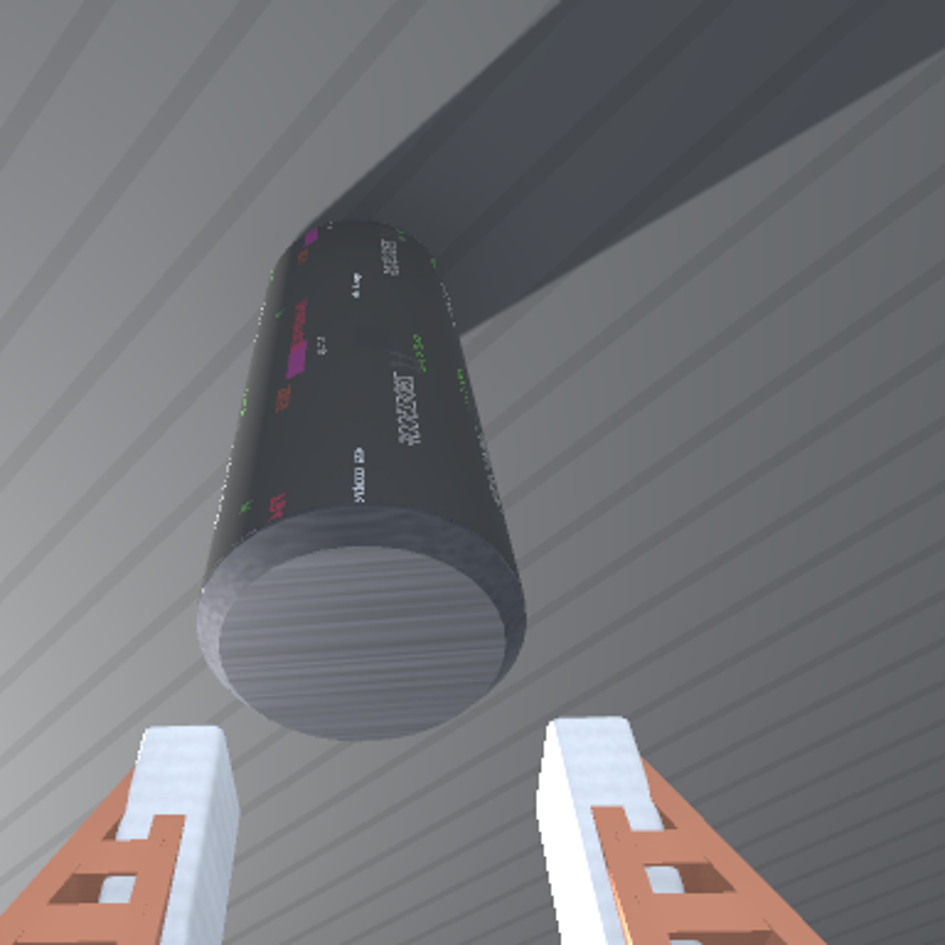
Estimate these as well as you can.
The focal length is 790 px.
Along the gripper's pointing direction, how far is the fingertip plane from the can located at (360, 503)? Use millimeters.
about 34 mm
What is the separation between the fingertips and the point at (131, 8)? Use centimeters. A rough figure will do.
about 18 cm
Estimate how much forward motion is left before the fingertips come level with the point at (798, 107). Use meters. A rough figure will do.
about 0.16 m
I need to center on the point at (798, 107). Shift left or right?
right
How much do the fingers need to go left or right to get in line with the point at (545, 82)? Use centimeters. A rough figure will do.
right: 4 cm
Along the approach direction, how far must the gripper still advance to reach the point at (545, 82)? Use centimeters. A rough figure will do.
about 16 cm
